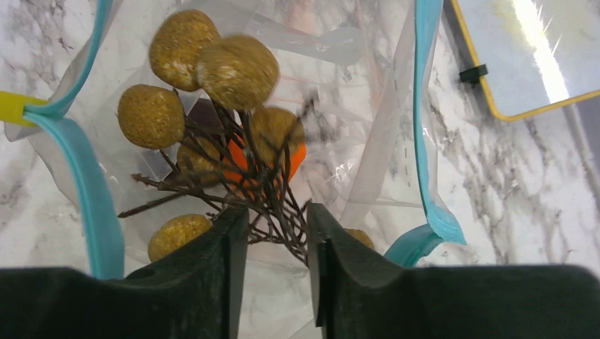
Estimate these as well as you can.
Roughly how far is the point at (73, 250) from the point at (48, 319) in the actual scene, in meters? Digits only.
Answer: 0.280
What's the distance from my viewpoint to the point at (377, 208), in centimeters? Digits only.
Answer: 35.9
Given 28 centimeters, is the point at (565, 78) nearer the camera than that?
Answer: nope
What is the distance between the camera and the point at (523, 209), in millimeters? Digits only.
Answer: 429
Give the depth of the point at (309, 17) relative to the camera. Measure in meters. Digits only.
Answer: 0.380
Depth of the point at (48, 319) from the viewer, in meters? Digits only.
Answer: 0.033
